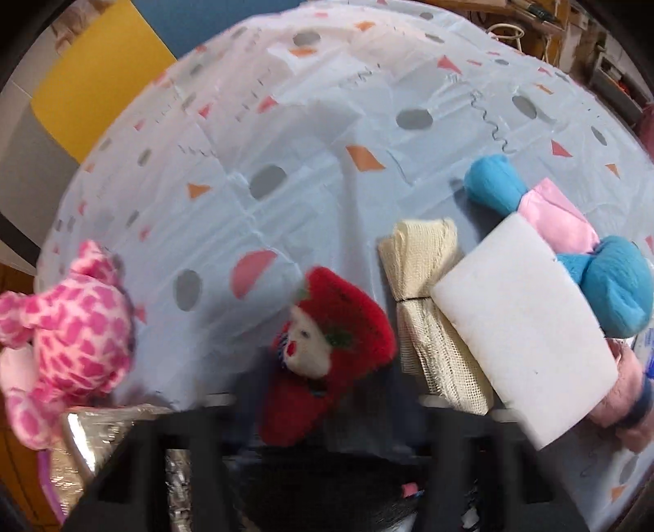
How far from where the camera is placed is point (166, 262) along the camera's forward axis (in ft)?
0.609

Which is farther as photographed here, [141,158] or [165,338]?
[141,158]

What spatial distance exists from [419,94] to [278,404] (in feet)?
0.842

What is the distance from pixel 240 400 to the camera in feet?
0.244

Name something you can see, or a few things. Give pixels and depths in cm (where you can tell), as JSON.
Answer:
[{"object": "silver foil bag", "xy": [94, 430]}, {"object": "pink spotted plush", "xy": [70, 327]}, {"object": "red plush doll", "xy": [327, 352], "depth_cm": 10.4}, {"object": "patterned tablecloth", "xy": [311, 172], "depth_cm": 16.5}, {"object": "cream mesh cloth", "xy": [425, 307]}, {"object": "white foam block", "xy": [523, 336], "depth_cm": 7.7}]

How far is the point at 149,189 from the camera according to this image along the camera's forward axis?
231 millimetres

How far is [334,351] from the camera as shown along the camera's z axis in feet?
0.337

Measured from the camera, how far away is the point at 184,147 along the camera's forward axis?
0.229 metres

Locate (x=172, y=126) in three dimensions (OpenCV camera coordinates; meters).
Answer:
(-0.213, -0.223, 0.250)

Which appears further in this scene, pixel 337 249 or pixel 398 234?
pixel 337 249

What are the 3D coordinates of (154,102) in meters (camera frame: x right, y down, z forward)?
(-0.310, -0.332, 0.283)

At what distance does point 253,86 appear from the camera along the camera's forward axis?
7.77 inches

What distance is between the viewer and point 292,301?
0.486 feet

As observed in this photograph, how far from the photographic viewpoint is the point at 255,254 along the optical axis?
0.162 m

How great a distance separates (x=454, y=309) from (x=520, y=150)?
0.168 meters

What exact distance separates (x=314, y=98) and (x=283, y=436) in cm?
23.8

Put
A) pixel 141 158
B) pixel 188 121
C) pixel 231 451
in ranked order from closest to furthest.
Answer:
pixel 231 451, pixel 188 121, pixel 141 158

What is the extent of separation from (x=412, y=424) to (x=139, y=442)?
0.287ft
